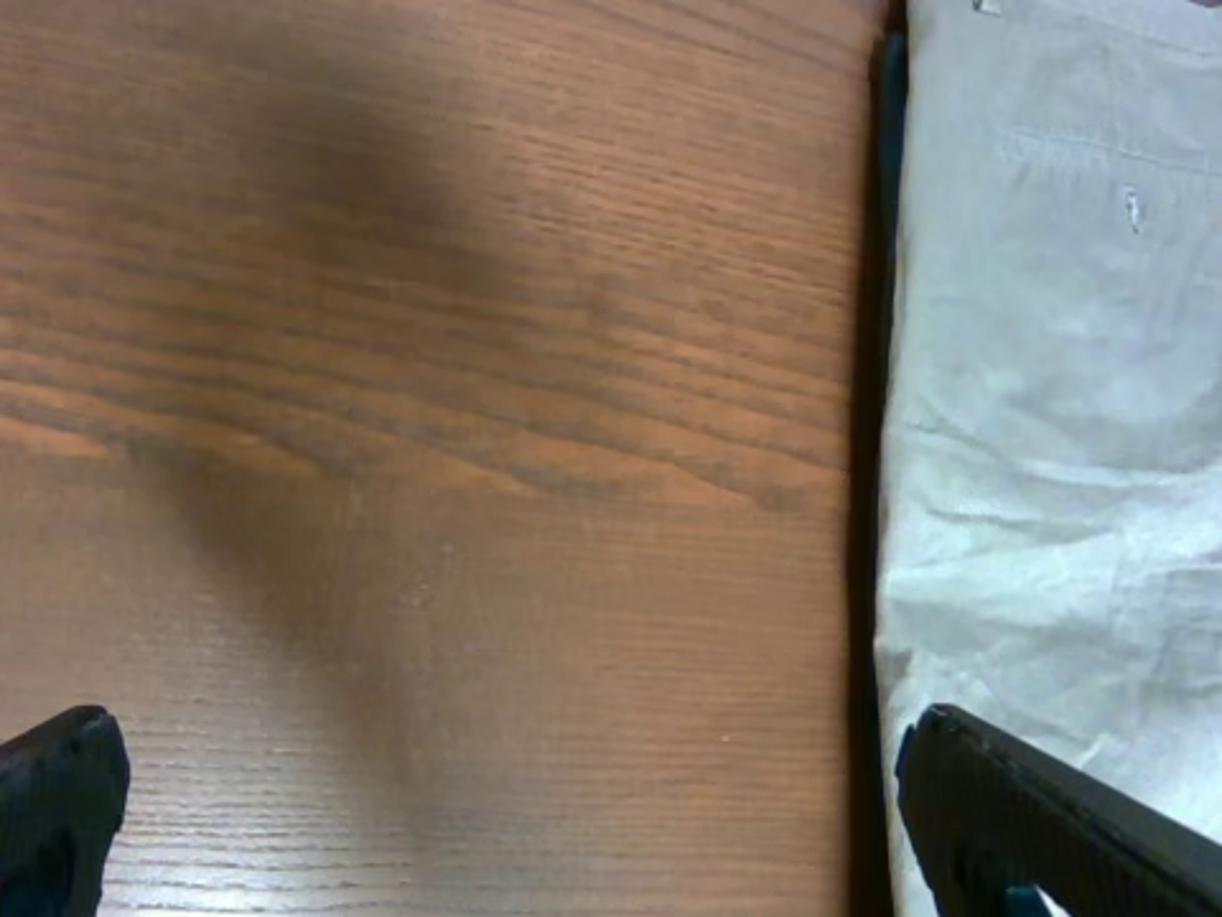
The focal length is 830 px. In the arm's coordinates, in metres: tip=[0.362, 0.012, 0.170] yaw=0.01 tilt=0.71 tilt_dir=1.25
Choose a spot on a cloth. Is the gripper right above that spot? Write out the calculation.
Cloth: at (1103, 487)
Where the gripper would land: (359, 675)
Offset right in the image ≈ 0.314 m
Offset up in the image ≈ 0.079 m
Image right, in the arm's axes = (cos(yaw), sin(yaw)) = (cos(0.01), sin(0.01)) = (1.000, 0.010)
Image up, in the arm's axes = (-sin(yaw), cos(yaw)) = (-0.010, 1.000)
Move = offset right × image right + offset up × image up = 0.314 × (1.000, 0.010) + 0.079 × (-0.010, 1.000) = (0.313, 0.082) m
Target = tip + move = (0.362, 0.012) + (0.313, 0.082) = (0.675, 0.094) m
Distance to move = √(0.313² + 0.082²) = 0.324 m
Lined up (within 0.02 m)? 0.324 ≥ 0.02, so no
